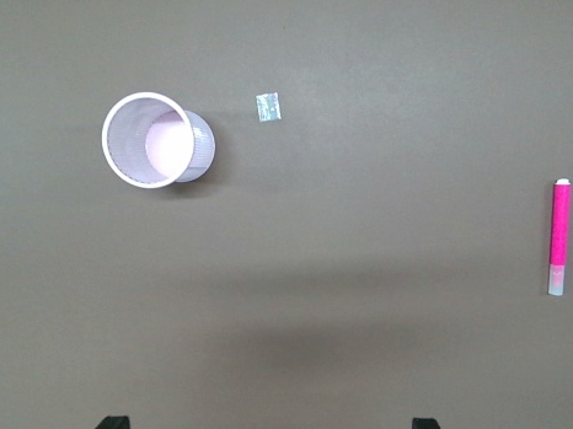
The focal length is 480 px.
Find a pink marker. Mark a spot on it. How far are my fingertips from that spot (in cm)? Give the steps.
Where the fingertips would meet: at (272, 428), depth ≈ 16.4 cm
Pink marker: at (562, 191), depth ≈ 51.6 cm
Ahead = object depth − fingertip depth = 51.6 − 16.4 = 35.2 cm
Right of the fingertips ≈ 29.3 cm
Down from the fingertips ≈ -12.5 cm
Total distance = √(ahead² + right² + down²) = √(35.2² + 29.3² + (-12.5)²) = 47.5 cm
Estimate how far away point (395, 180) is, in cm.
53.1
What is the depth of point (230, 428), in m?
0.601
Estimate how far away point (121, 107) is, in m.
0.448
